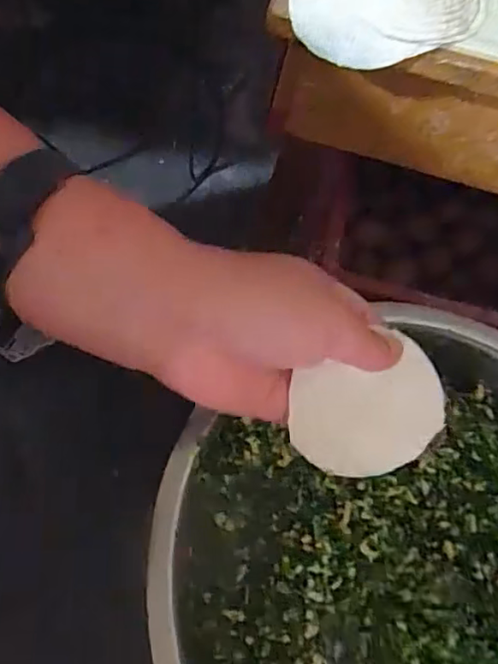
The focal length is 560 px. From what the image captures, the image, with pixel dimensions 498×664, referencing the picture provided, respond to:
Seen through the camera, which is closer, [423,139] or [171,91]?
[423,139]

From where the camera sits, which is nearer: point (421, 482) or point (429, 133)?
point (429, 133)

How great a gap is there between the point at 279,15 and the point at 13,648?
0.76m

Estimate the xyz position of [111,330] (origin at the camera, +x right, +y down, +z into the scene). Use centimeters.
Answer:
(-6.1, -0.3, 23.8)

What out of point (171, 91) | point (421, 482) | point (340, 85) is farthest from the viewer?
point (171, 91)

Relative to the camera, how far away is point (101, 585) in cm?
75.1

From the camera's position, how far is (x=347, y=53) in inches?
11.66

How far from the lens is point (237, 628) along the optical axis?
0.41 metres

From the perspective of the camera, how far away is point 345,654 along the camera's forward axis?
1.303ft

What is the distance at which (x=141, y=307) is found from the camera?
23.1 cm

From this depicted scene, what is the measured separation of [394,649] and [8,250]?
33.6 centimetres

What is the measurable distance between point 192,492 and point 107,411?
13.80 inches

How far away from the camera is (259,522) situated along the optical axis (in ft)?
1.36

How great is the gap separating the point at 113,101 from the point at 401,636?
84.1 centimetres

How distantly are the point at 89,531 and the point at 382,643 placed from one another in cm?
47.2

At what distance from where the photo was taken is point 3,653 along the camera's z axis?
2.341 ft

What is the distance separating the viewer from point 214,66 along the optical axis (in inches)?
33.97

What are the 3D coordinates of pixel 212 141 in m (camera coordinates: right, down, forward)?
(-0.072, -0.356, 0.981)

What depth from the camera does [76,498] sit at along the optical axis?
2.493 feet

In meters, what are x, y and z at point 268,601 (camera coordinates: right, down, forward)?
(0.007, 0.168, 0.401)

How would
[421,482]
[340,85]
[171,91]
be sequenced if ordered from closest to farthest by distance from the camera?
[340,85] < [421,482] < [171,91]

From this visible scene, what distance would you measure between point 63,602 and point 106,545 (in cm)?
8.2

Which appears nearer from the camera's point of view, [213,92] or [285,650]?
[285,650]
